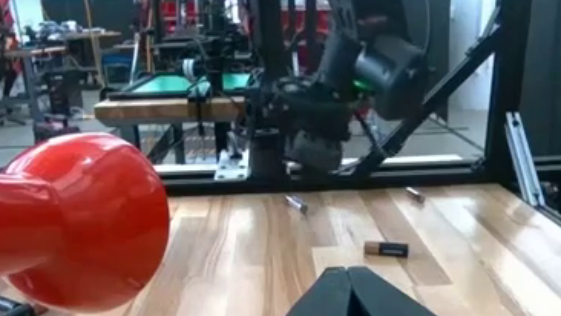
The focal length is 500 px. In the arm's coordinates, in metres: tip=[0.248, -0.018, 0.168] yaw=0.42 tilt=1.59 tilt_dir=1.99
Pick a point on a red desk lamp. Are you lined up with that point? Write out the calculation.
Red desk lamp: pixel (55, 224)
Spot straight below the gripper: below the picture
Gap right in the picture ≈ -0.154 m
Gap up in the picture ≈ 0.163 m
Picture right, in the arm's axes = (cos(yaw), sin(yaw)) = (cos(0.42), sin(0.42)) = (0.913, 0.408)
Picture up, in the arm's axes = (-sin(yaw), cos(yaw)) = (-0.408, 0.913)
Move = gap right · picture right + gap up · picture up = -0.154 · (0.913, 0.408) + 0.163 · (-0.408, 0.913) = (-0.207, 0.086) m
Target = tip + move = (0.248, -0.018) + (-0.207, 0.086) = (0.041, 0.068) m
Length of the move = √((-0.207)² + 0.086²) = 0.224 m
Lined up (within 0.02 m)? 0.224 ≥ 0.02, so no
